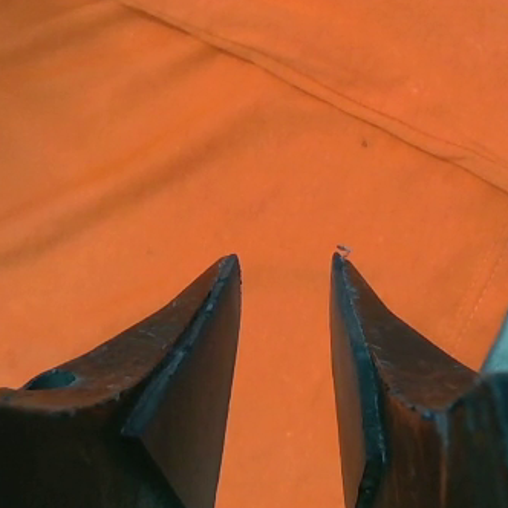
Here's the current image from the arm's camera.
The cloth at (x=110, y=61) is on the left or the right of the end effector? My answer: left.
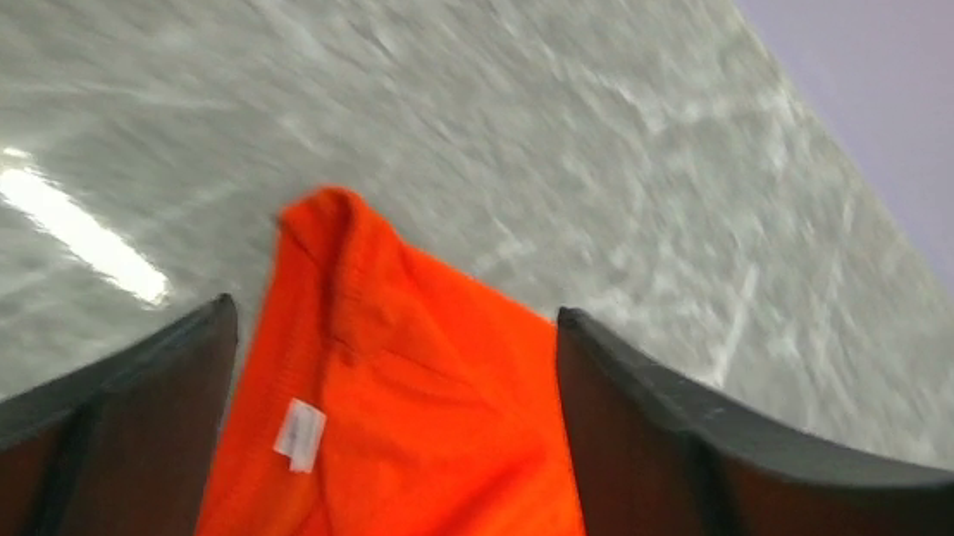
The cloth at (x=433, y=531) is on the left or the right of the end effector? My answer: right.
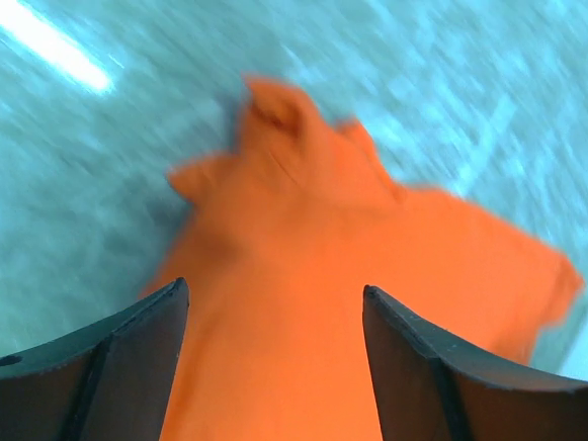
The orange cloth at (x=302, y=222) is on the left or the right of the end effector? My answer: right.
